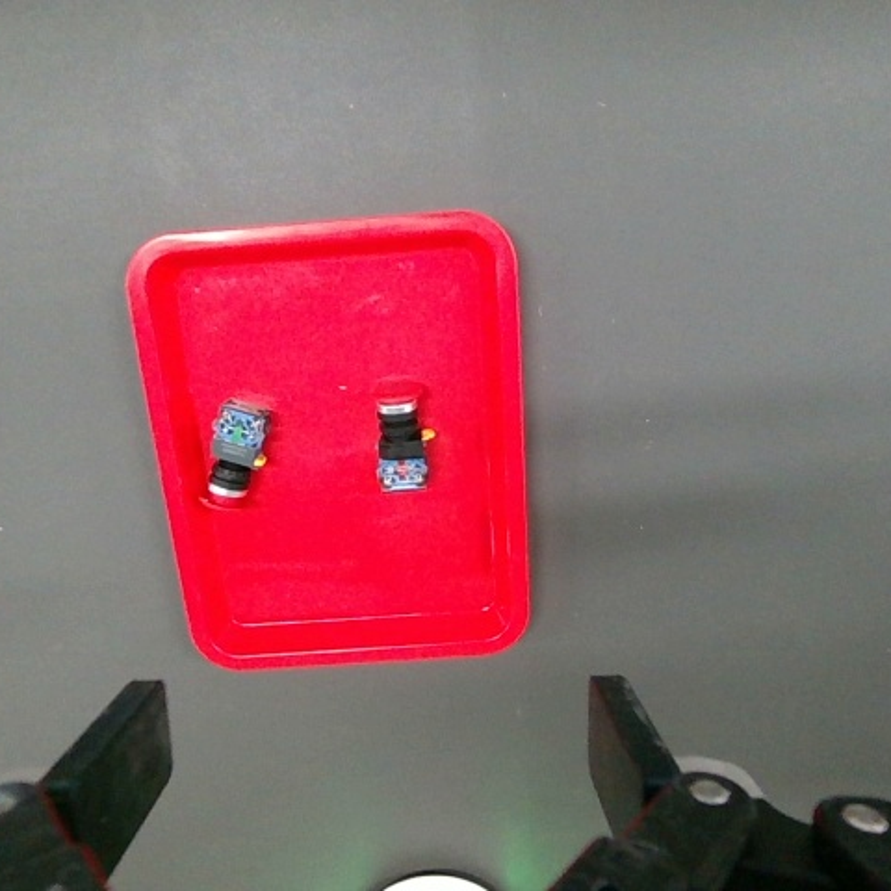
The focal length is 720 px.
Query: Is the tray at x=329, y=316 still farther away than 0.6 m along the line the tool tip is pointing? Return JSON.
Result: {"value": false}
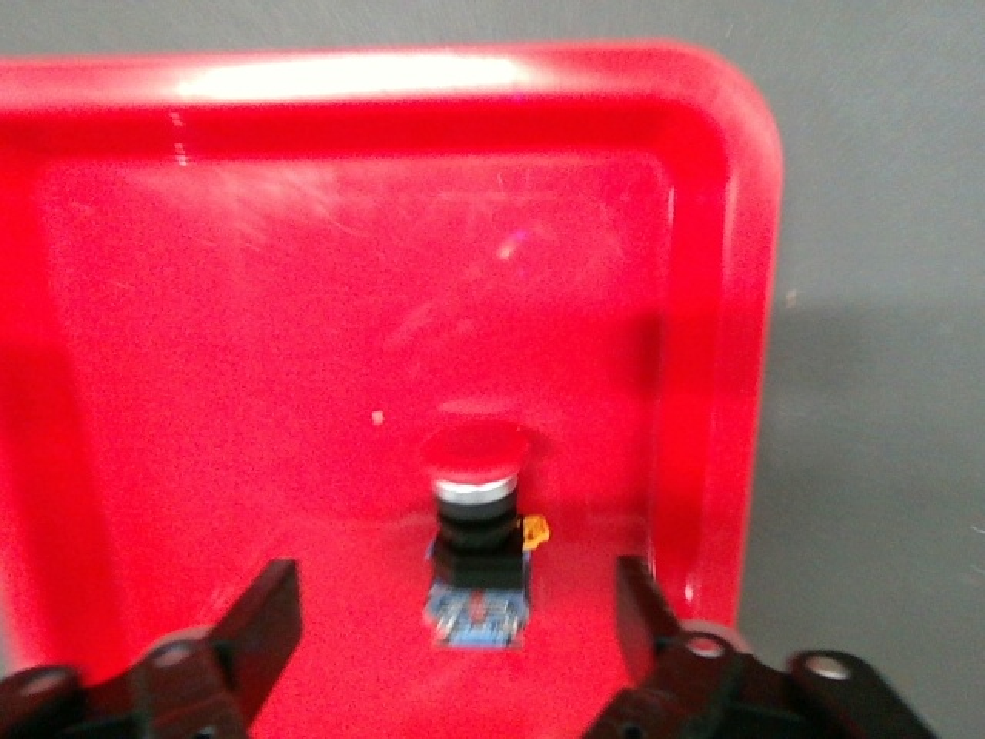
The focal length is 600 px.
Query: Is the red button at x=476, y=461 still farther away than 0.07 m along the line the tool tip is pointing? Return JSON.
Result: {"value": false}
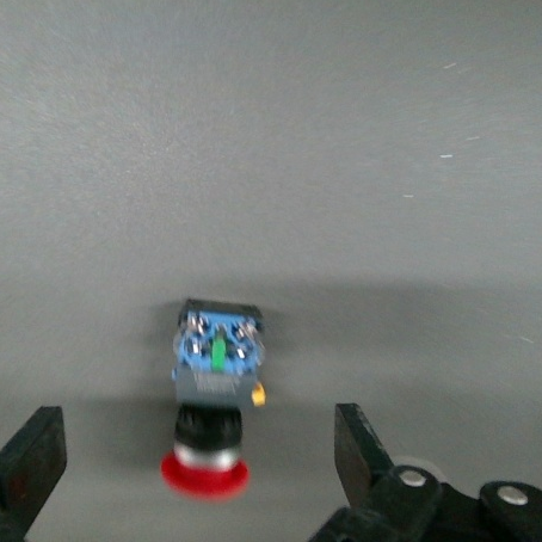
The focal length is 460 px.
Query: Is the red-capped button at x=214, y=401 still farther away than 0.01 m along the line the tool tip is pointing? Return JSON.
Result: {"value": true}
